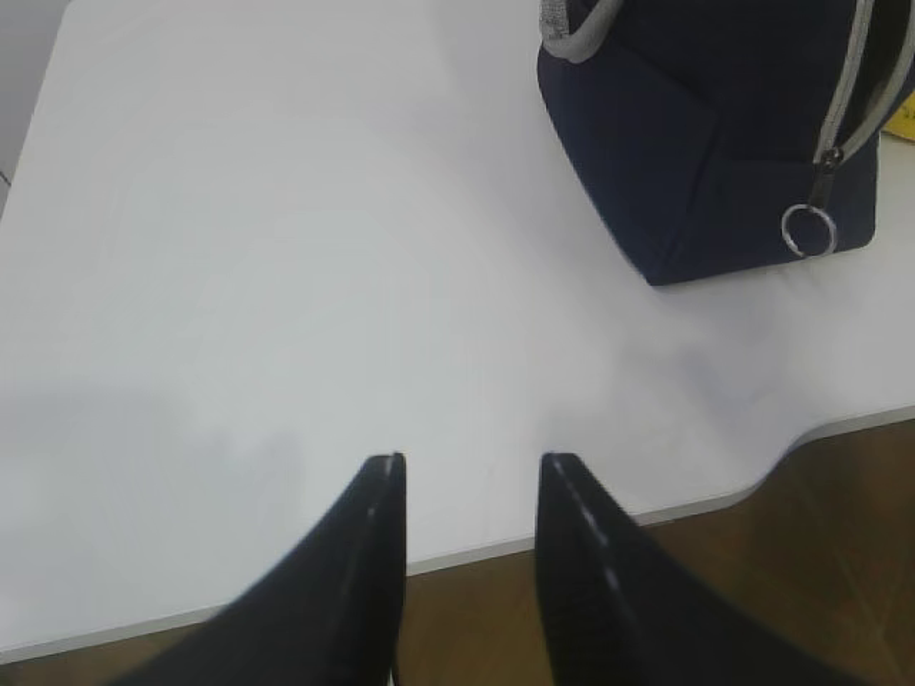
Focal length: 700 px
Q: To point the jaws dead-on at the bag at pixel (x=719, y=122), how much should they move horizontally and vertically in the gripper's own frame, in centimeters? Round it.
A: Right by 12 centimeters, up by 4 centimeters
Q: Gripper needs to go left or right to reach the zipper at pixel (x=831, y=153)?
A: Right
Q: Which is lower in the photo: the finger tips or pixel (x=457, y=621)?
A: Pixel (x=457, y=621)
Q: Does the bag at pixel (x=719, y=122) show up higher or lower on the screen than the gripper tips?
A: Higher
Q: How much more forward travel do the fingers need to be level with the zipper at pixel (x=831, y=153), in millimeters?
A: 247 millimeters
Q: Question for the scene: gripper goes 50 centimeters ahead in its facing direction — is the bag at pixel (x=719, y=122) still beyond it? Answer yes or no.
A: No
